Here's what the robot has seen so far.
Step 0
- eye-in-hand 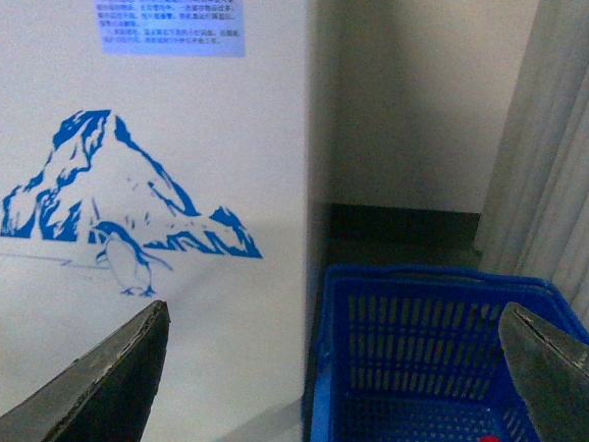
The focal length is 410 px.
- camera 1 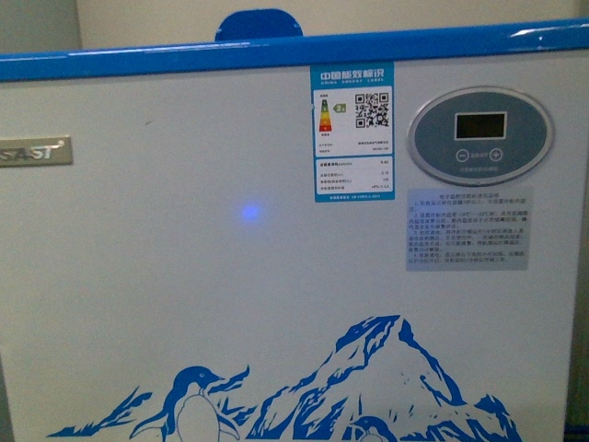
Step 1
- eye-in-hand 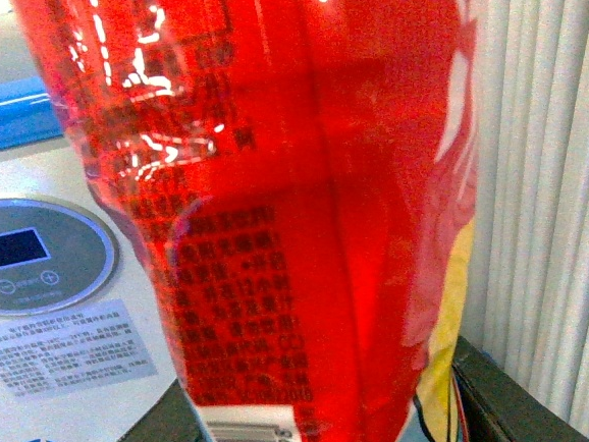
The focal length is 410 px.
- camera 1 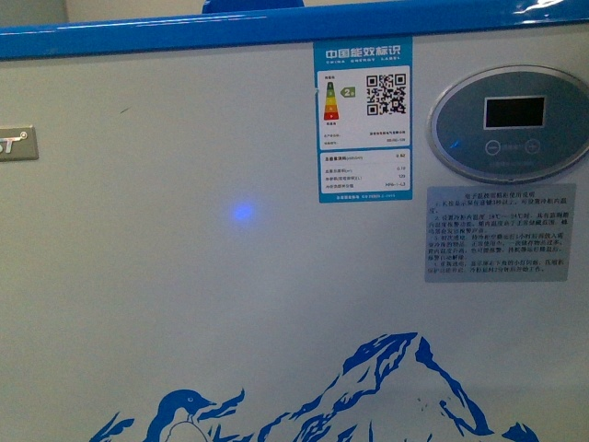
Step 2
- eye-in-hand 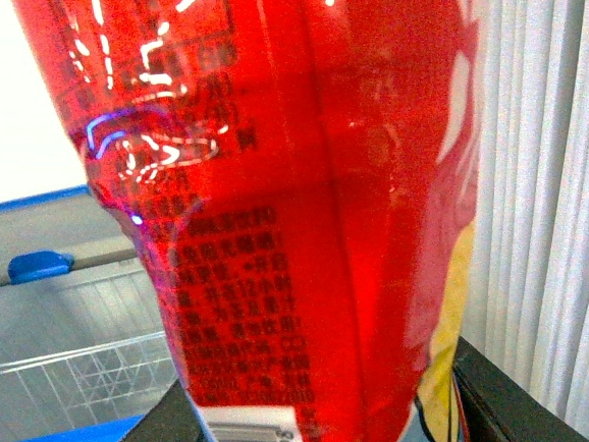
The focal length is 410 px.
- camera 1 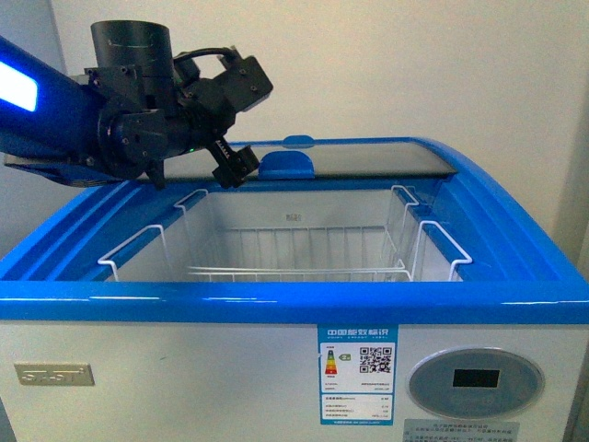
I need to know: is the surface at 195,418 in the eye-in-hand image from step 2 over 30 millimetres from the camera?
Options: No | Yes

Yes

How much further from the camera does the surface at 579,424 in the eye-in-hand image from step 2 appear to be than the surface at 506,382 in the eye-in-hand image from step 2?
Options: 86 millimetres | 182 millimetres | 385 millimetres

385 millimetres

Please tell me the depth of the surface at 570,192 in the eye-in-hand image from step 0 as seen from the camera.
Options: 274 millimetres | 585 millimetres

585 millimetres

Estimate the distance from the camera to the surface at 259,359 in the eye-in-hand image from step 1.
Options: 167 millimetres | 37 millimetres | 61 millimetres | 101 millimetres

61 millimetres

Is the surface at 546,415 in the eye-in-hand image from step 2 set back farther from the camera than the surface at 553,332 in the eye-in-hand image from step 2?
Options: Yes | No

No

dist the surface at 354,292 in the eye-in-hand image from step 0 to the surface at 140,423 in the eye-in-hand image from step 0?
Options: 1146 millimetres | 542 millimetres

542 millimetres

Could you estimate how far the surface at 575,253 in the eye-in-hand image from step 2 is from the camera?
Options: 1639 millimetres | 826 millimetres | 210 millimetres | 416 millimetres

416 millimetres

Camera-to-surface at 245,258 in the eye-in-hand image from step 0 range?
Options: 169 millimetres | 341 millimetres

341 millimetres

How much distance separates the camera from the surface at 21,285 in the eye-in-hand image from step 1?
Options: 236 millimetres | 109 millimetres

236 millimetres

